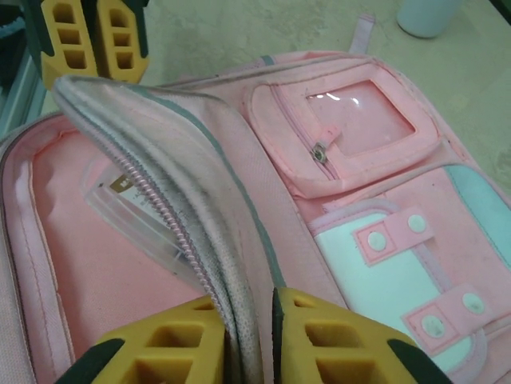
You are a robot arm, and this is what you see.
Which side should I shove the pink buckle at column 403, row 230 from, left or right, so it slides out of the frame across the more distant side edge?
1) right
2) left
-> 1
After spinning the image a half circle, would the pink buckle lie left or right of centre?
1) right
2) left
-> 2
